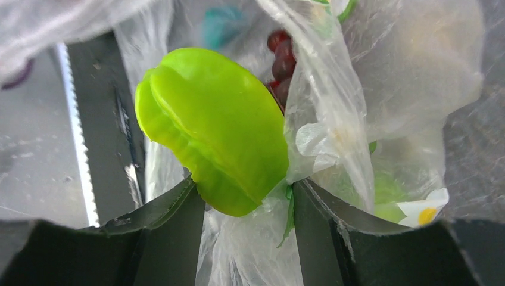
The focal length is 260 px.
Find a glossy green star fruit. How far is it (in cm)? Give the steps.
Pixel: (207, 110)
Opposite edges: (179, 160), (263, 84)
Size in the image = sqrt((263 - 179)**2 + (160 - 84)**2) = 113 px
Physical size ~ 5.2 cm
Depth = focal length * physical size / size in the image = 260 * 5.2 / 113 = 12.0 cm
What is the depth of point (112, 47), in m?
0.290
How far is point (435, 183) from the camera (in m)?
0.188
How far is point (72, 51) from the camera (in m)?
0.303
